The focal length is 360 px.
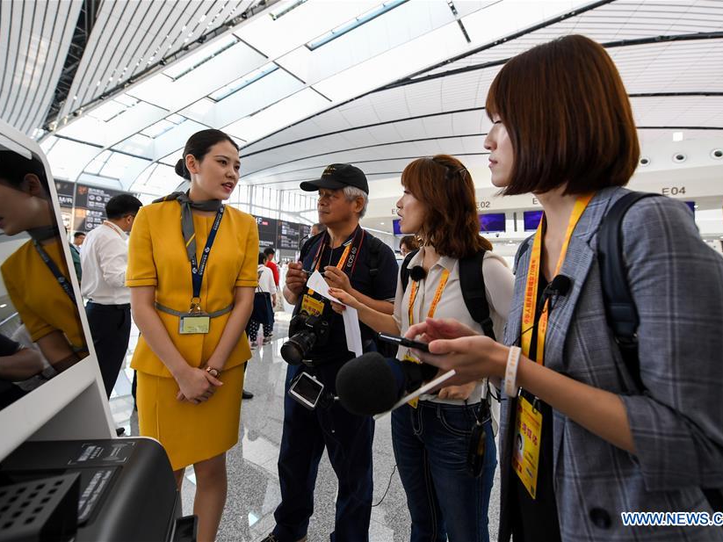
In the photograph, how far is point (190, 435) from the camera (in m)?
1.55

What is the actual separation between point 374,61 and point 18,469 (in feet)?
30.6

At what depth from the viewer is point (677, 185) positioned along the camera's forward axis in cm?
833

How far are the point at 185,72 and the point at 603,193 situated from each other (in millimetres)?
10132

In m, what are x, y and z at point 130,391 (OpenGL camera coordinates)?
(-2.64, -1.37, -4.17)

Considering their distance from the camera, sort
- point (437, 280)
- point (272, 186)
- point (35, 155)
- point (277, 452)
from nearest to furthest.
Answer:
point (35, 155) → point (437, 280) → point (277, 452) → point (272, 186)

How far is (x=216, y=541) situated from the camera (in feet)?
6.21

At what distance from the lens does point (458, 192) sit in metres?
1.54

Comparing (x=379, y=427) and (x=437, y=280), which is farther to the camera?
(x=379, y=427)

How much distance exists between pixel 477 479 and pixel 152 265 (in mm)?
1541

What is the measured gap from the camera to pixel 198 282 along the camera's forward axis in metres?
1.57

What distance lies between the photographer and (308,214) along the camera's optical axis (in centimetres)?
2813

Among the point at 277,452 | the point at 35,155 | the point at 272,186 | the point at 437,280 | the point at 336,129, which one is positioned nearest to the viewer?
the point at 35,155

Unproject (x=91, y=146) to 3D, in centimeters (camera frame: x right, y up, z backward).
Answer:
(-840, 389, -1138)

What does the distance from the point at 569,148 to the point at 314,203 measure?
2719 cm

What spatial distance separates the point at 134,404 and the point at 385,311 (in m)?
3.29

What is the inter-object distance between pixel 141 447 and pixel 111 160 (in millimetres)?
15360

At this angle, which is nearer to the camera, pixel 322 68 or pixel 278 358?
pixel 278 358

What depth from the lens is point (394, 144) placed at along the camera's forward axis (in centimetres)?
1289

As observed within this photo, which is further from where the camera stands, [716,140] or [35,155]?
[716,140]

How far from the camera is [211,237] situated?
64.3 inches

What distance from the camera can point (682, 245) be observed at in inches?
23.9

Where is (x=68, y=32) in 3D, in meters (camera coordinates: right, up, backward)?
(-4.27, 3.49, -5.33)
